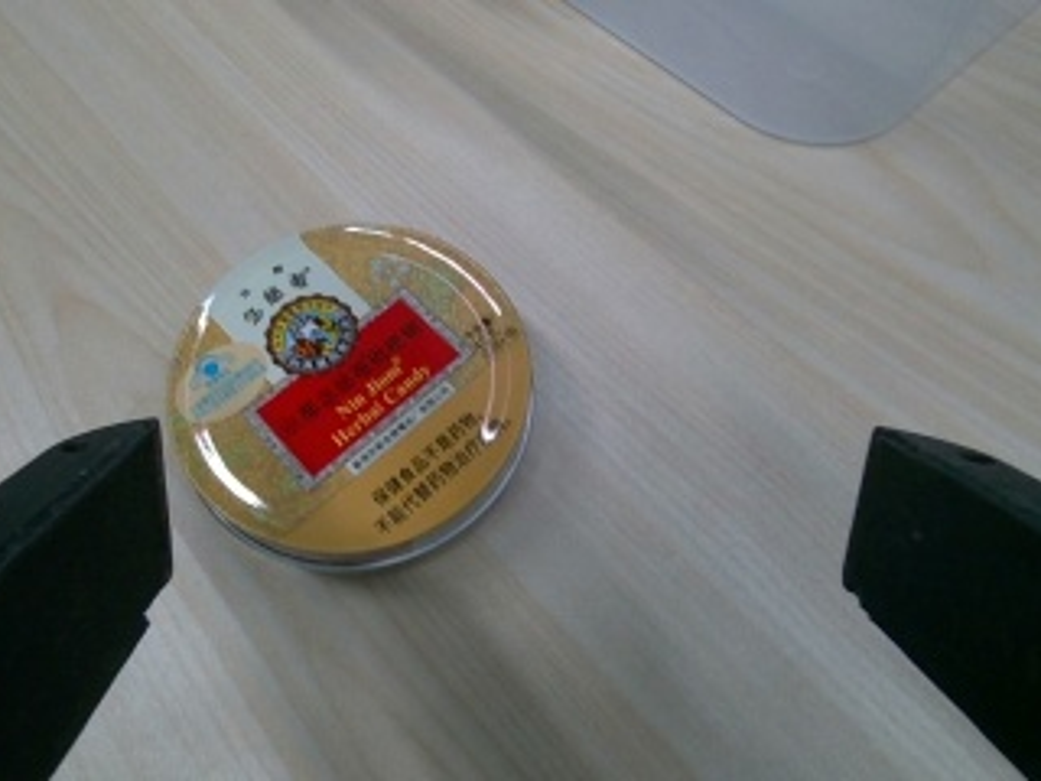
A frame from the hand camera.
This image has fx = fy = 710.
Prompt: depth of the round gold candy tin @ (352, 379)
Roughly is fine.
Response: around 0.13 m

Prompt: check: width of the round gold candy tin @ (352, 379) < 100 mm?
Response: yes

